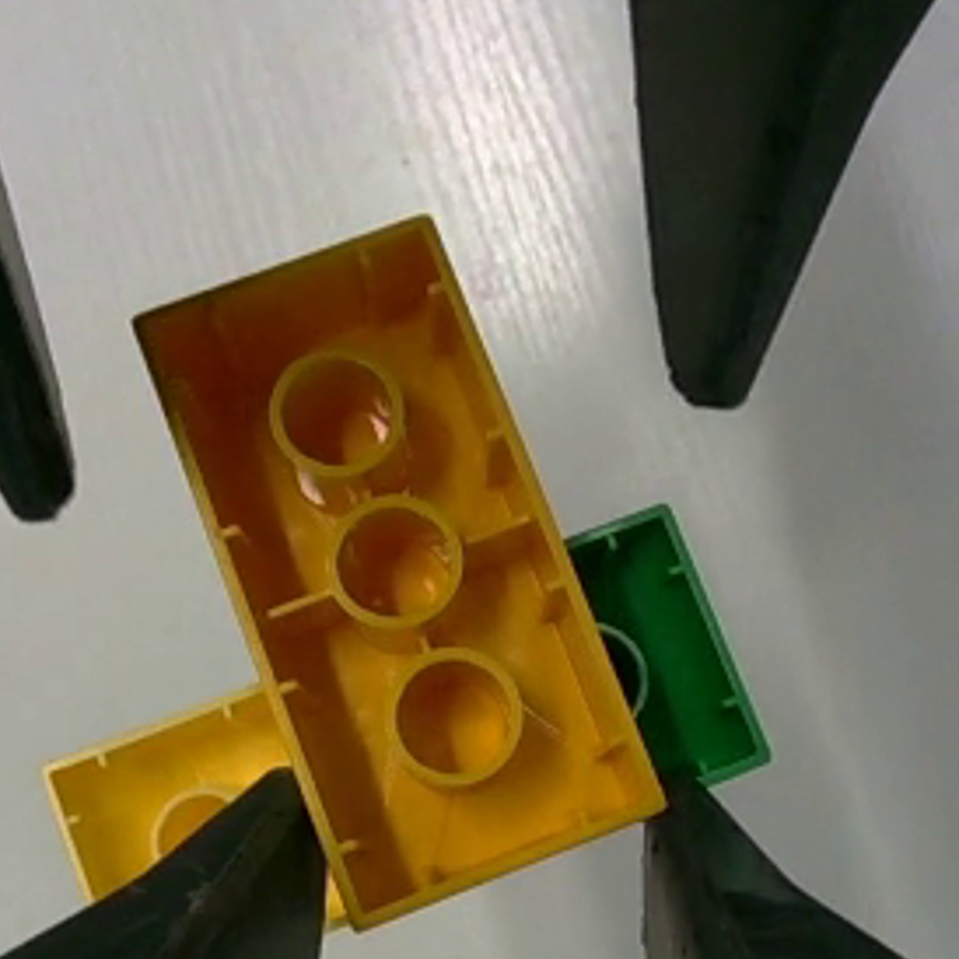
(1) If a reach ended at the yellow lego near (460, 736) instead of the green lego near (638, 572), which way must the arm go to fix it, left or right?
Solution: Right.
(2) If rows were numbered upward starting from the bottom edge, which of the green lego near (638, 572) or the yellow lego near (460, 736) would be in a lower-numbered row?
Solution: The yellow lego.
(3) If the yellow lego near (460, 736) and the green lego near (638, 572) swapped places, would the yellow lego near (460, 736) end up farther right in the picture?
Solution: Yes.
